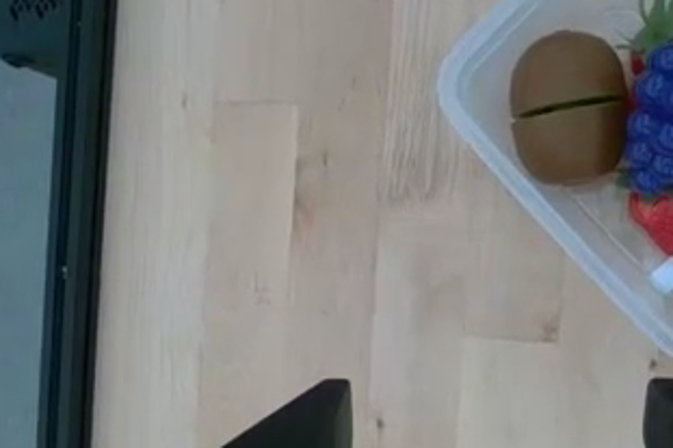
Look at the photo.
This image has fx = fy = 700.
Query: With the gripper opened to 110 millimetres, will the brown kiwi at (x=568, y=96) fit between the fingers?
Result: Yes.
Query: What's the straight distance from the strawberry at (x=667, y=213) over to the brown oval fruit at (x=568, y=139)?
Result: 54 millimetres.
